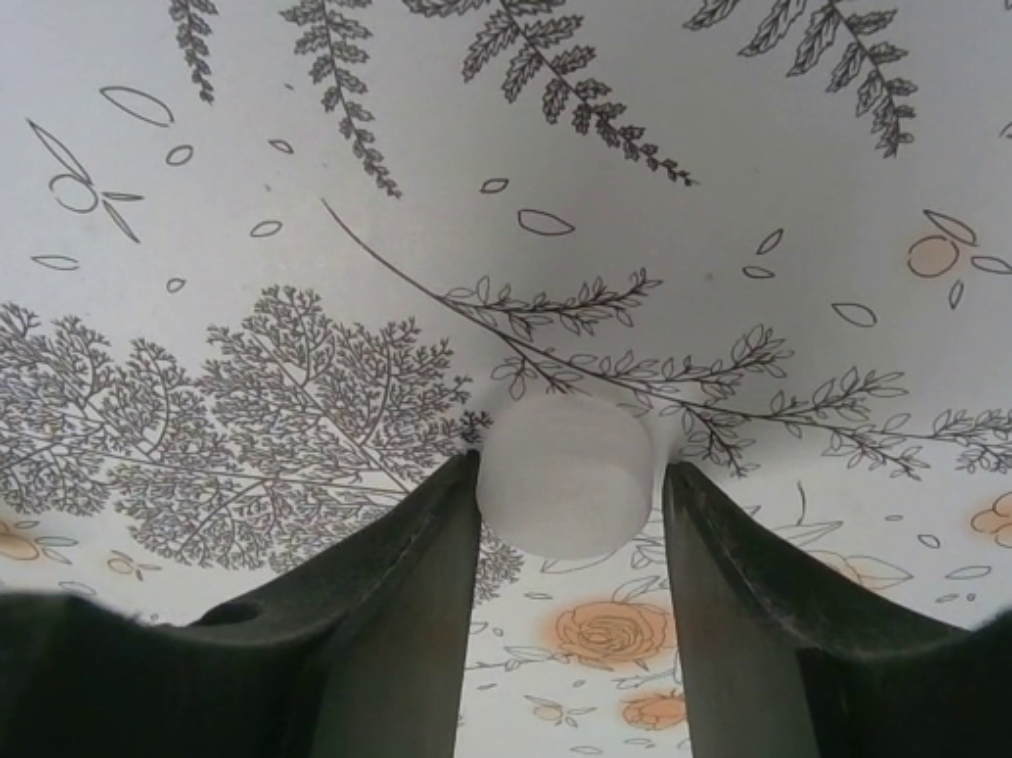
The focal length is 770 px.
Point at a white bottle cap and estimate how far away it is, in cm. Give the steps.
Location: (568, 473)
Edges: (480, 476), (650, 476)
Size in pixels = 650 - 480 = 170 px
Real size ~ 3.1 cm
Distance from the camera = focal length * real size / size in pixels = 770 * 3.1 / 170 = 14.0 cm
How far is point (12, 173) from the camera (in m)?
0.116
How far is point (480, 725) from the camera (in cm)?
21.9
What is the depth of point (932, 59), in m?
0.098
